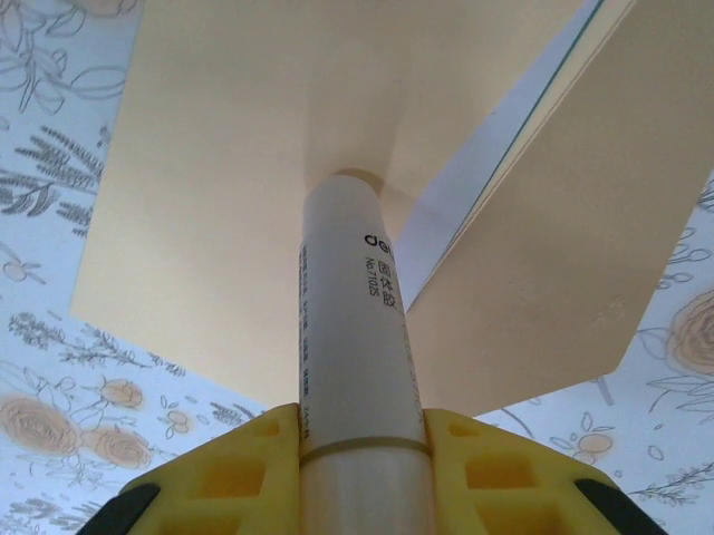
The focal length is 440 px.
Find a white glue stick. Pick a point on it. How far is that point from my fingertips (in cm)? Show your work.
Where the fingertips would meet: pixel (365, 432), depth ≈ 9.3 cm
White glue stick: pixel (365, 463), depth ≈ 7.1 cm
Ahead = object depth - fingertip depth = 7.1 - 9.3 = -2.2 cm
Right of the fingertips ≈ 0.0 cm
Down from the fingertips ≈ -0.3 cm
Distance = √(ahead² + right² + down²) = √((-2.2)² + 0.0² + (-0.3)²) = 2.2 cm
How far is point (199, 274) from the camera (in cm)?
15.6
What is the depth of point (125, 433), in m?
0.202
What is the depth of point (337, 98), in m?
0.121
